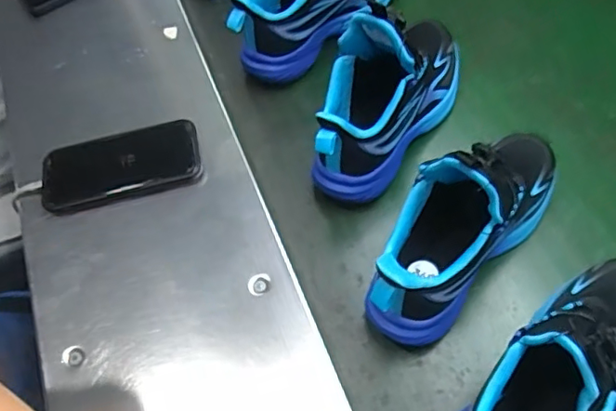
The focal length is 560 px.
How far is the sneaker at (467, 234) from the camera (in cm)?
46.5
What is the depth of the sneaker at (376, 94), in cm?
54.8
